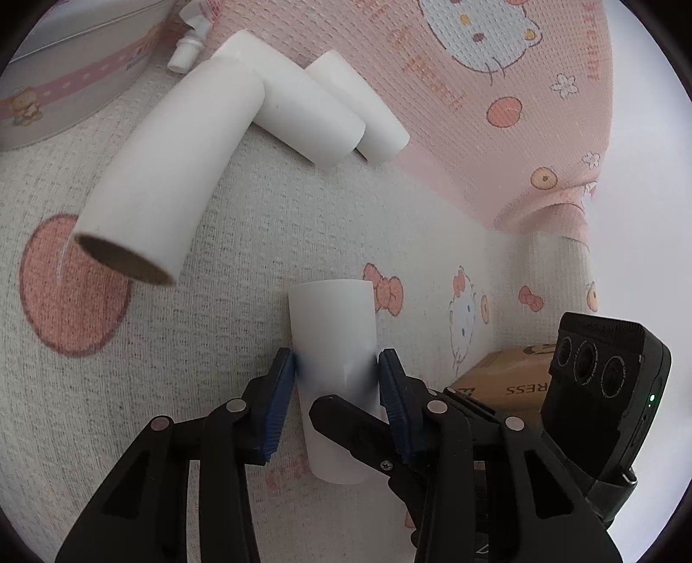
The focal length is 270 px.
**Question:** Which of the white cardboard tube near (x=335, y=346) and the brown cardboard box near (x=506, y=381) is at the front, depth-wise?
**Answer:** white cardboard tube

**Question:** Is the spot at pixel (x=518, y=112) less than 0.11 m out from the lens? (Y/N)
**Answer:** N

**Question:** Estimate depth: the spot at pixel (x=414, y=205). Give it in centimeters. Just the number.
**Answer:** 27.0

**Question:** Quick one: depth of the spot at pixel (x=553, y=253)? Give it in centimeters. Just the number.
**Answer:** 39.3

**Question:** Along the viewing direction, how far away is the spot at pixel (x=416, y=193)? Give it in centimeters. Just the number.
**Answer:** 28.1

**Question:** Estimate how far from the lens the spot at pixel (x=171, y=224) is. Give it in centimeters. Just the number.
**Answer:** 6.4

